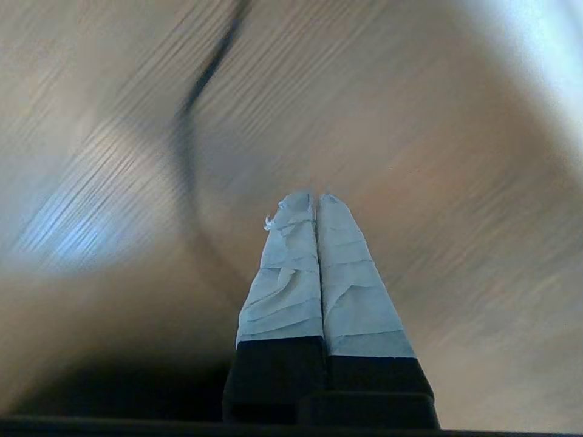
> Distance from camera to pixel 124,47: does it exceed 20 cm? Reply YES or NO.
YES.
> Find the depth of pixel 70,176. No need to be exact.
41 cm.
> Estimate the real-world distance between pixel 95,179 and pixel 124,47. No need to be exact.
15 cm.
